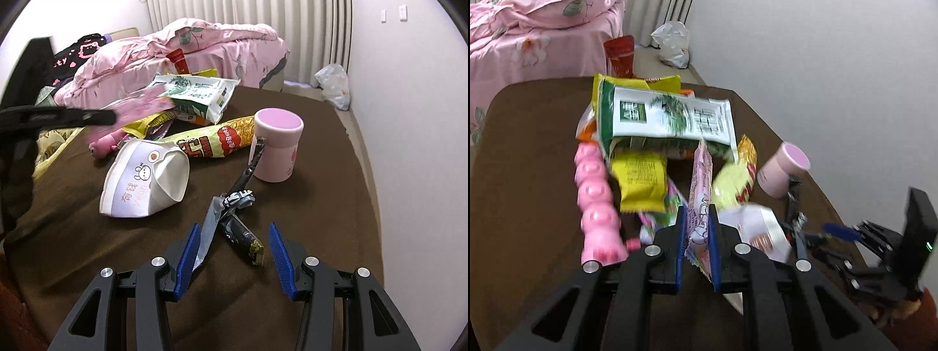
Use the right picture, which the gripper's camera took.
I need the width of the yellow packet at (640, 181). Answer in a sentence. Answer: The yellow packet at (640, 181) is approximately 4.6 cm in width.
Need depth of the large green-and-white bag at (664, 117) from the camera. Answer in a sentence. Answer: The distance from the camera to the large green-and-white bag at (664, 117) is 19.6 cm.
What's the camera's distance to the white plastic bag at (671, 43)? Answer in a sentence. Answer: The camera is separated from the white plastic bag at (671, 43) by 149.3 cm.
